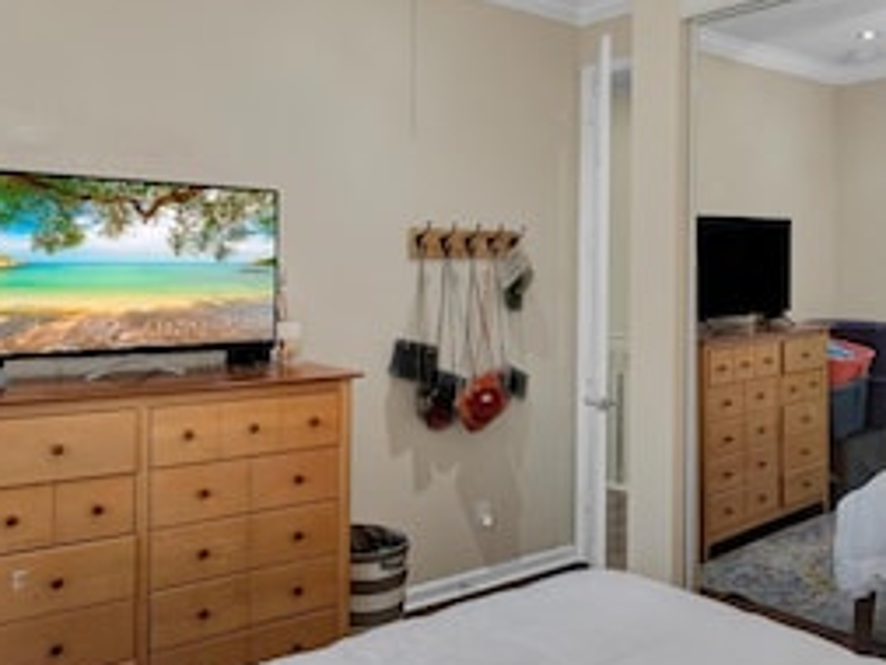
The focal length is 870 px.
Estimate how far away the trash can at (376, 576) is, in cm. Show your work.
Edge pixels: (378, 524), (378, 625)
True span ~ 36.7 cm
Apparent span = 625 - 524 = 101 px
Depth = focal length * true span / apparent span = 870 * 36.7 / 101 = 316.1 cm
